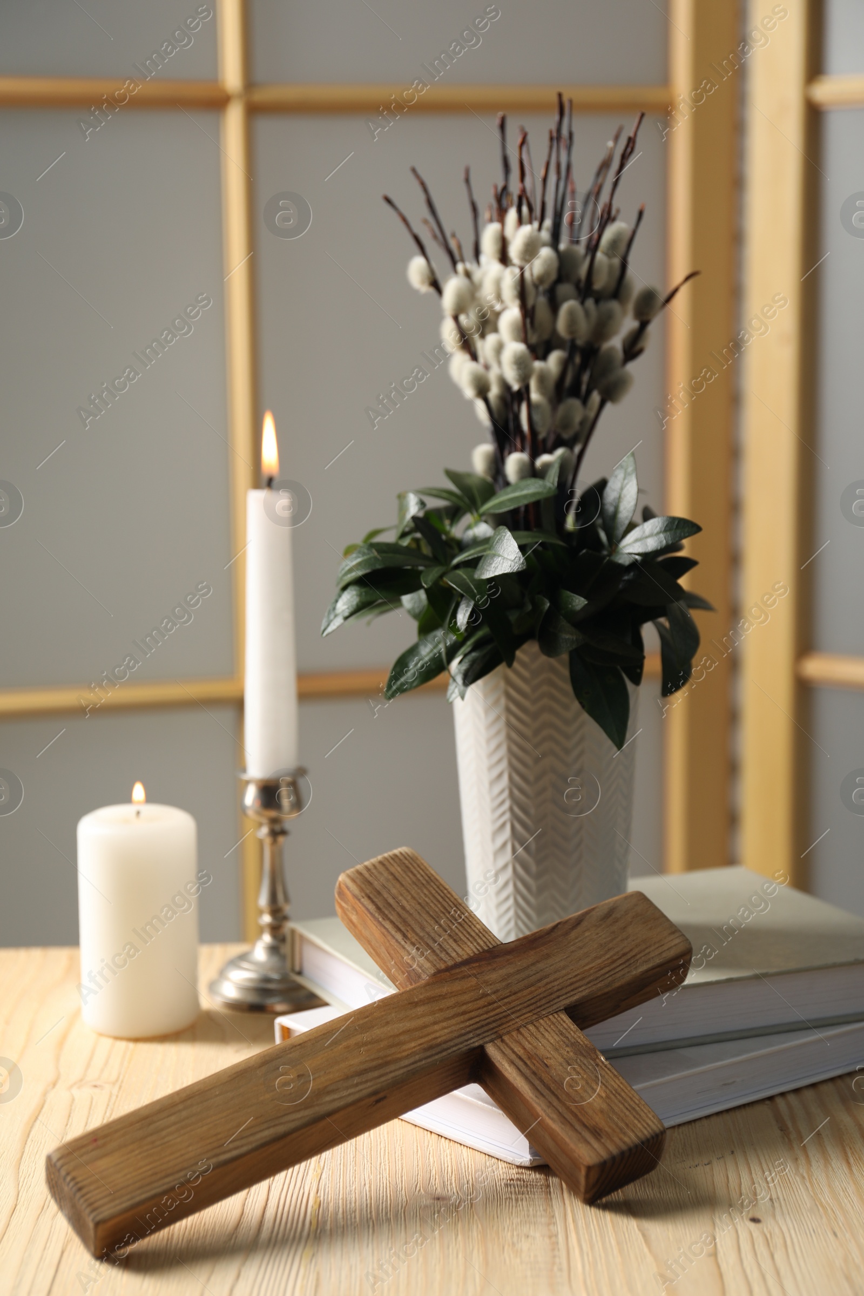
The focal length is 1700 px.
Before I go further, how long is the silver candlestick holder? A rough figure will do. roughly 0.10 meters
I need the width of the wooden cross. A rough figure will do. roughly 0.14 meters
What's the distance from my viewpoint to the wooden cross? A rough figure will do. roughly 0.59 meters
